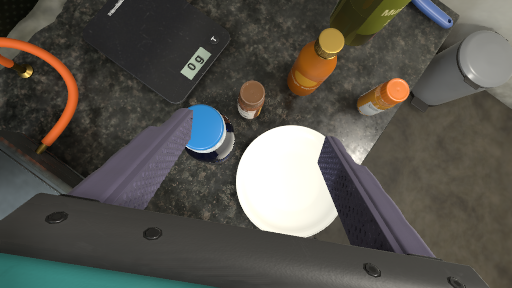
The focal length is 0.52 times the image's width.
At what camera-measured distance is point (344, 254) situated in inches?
2.99

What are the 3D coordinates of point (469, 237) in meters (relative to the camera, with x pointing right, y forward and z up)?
(1.132, 1.435, -0.496)

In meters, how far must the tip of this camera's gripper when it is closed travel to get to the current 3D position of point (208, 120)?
0.096

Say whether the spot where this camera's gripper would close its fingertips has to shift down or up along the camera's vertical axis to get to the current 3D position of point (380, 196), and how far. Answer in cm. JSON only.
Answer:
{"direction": "down", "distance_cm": 3.1}

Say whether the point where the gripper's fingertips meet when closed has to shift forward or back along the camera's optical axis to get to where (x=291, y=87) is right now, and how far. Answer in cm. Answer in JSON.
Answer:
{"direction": "forward", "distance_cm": 28.9}

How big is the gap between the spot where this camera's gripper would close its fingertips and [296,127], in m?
0.291

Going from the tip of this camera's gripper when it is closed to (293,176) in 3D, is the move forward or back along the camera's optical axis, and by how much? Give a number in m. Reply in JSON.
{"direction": "forward", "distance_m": 0.285}

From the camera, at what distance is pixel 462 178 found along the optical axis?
57.62 inches

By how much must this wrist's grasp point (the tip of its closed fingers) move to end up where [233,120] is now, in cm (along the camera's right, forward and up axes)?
(-4.3, 29.3, 3.8)

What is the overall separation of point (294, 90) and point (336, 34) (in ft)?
0.506

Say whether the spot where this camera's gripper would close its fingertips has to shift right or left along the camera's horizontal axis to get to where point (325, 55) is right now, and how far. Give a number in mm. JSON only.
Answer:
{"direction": "right", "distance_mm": 91}

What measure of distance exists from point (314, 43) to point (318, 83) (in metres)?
0.075

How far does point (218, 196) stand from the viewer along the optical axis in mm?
487

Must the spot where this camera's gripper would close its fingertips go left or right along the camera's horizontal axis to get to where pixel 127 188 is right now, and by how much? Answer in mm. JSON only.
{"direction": "left", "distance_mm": 50}

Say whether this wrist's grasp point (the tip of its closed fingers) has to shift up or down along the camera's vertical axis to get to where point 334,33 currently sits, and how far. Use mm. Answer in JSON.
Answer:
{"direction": "up", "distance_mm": 139}

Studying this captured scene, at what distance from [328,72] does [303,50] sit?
5.0cm

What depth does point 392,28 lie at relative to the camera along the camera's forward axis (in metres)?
0.540

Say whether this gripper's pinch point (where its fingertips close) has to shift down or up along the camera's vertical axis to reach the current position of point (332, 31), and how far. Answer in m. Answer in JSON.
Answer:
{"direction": "up", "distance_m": 0.141}

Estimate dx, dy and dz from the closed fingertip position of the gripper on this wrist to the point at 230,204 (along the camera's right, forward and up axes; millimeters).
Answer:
(-47, 279, -114)

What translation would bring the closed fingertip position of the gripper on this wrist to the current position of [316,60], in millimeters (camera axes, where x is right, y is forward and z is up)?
(84, 173, 112)
